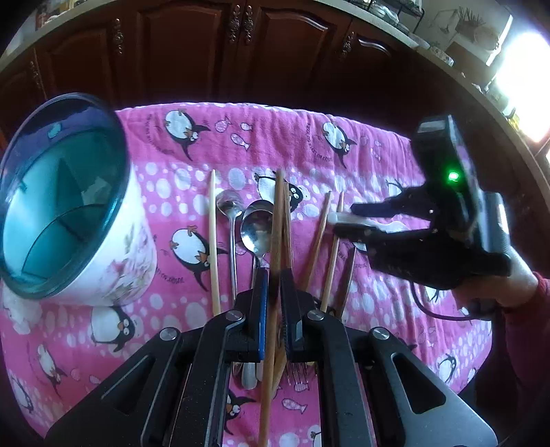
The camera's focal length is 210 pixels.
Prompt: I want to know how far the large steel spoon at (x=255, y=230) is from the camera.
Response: 197 mm

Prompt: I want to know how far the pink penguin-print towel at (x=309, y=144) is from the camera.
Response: 242 mm

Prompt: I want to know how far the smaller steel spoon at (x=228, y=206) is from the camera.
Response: 213 mm

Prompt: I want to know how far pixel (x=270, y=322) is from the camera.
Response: 120 mm

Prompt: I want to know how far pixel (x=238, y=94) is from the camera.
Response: 725 mm

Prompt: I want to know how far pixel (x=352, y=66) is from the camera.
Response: 673 mm

